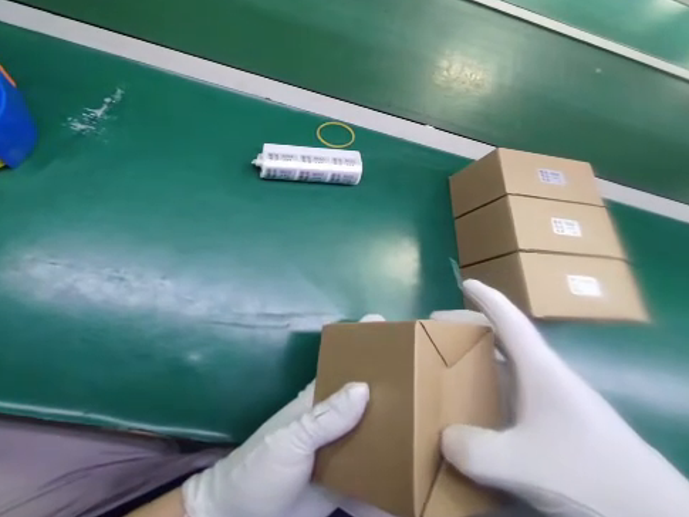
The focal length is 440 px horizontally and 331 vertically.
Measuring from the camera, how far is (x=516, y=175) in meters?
0.407

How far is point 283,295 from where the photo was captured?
41.9cm

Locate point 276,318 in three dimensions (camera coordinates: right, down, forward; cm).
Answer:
(-5.6, 6.4, 41.4)

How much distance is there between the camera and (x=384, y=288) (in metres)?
0.453

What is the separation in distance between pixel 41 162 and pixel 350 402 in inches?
14.19

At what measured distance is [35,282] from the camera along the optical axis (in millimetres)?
366

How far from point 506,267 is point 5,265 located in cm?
40.2

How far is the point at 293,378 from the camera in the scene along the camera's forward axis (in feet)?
1.380

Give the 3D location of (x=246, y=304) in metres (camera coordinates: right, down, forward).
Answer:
(-0.082, 0.047, 0.407)

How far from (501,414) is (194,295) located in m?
0.250

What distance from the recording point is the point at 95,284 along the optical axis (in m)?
0.377

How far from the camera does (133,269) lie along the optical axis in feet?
1.269

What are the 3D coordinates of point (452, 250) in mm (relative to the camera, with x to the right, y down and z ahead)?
(117, -13, 484)

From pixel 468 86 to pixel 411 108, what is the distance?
0.375 feet

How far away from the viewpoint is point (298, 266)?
0.426 meters

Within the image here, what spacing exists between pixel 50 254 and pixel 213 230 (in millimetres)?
123

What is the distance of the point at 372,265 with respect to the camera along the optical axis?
44.9cm
